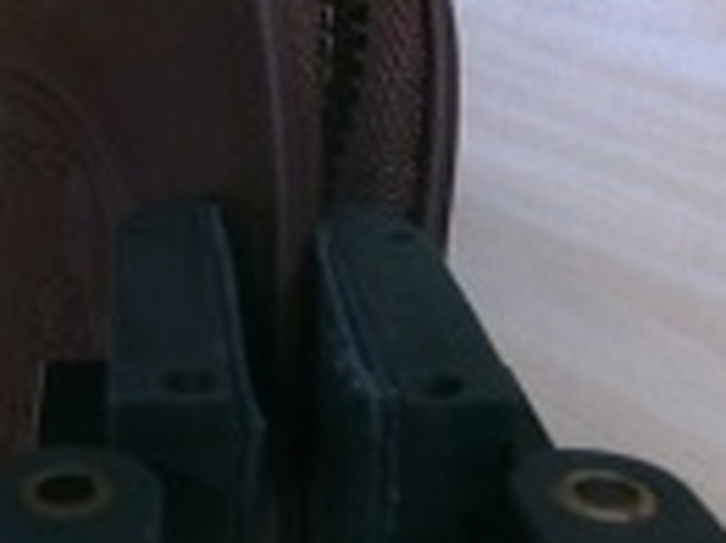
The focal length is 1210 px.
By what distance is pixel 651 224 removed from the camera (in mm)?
246

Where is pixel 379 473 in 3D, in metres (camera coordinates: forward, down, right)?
(0.080, 0.013, 0.001)

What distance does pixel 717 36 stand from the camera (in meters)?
0.24

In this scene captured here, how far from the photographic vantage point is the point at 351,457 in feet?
0.27

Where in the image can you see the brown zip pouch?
[146,85]

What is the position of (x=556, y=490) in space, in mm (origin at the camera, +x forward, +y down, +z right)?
(75, 13, 11)

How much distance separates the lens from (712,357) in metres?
0.25

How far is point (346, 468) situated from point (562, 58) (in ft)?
0.56

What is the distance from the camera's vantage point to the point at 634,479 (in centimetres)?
7.7

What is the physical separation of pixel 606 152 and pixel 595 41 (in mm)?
21

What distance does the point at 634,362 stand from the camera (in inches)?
9.83

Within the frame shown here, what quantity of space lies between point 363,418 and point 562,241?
6.68 inches

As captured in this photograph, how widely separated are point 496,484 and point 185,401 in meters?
0.02

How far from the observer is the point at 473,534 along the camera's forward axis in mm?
80

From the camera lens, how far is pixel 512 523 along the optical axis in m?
0.07
